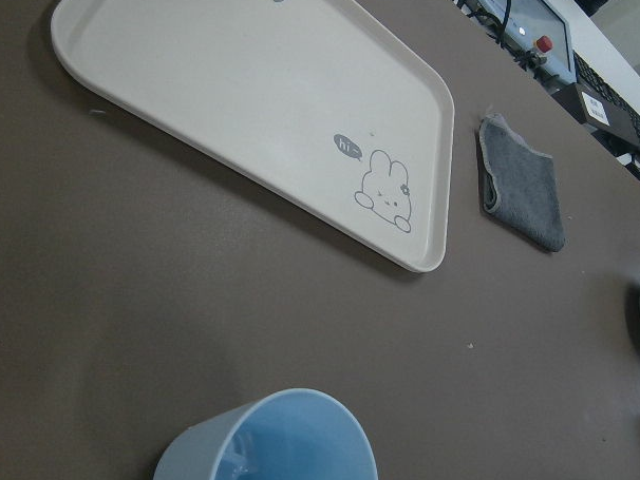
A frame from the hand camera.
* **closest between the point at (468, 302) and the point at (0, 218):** point at (0, 218)
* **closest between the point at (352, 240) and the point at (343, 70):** point at (352, 240)
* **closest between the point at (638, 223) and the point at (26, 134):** point at (26, 134)
